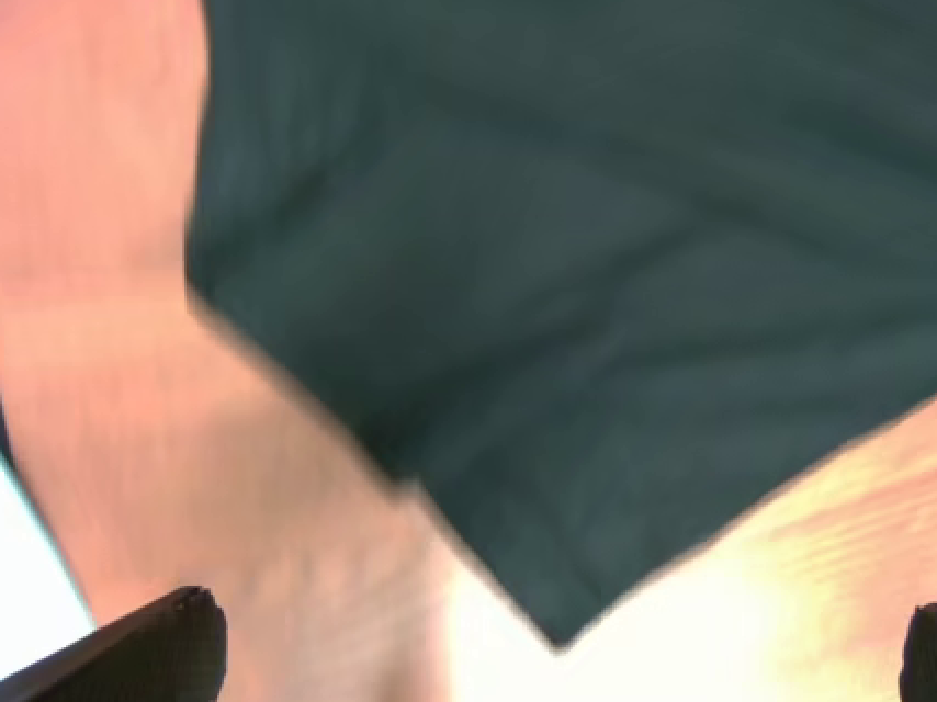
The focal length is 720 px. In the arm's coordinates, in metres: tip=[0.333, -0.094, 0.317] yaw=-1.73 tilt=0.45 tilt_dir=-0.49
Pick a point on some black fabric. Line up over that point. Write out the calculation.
Black fabric: at (626, 224)
Spot straight below the gripper: (481, 415)
Gap right in the image: about 0.084 m
Gap up in the image: about 0.113 m
Image right, in the arm's axes = (cos(yaw), sin(yaw)) = (cos(-1.73), sin(-1.73)) = (-0.159, -0.987)
Image up, in the arm's axes = (-sin(yaw), cos(yaw)) = (0.987, -0.159)
Move = gap right * image right + gap up * image up = 0.084 * (-0.159, -0.987) + 0.113 * (0.987, -0.159) = (0.098, -0.101) m
Goal = tip + move = (0.333, -0.094) + (0.098, -0.101) = (0.431, -0.195) m
Length of the move = sqrt(0.098^2 + (-0.101)^2) = 0.141 m
Lined up before moving (within 0.02 m)? 0.141 >= 0.02, so no
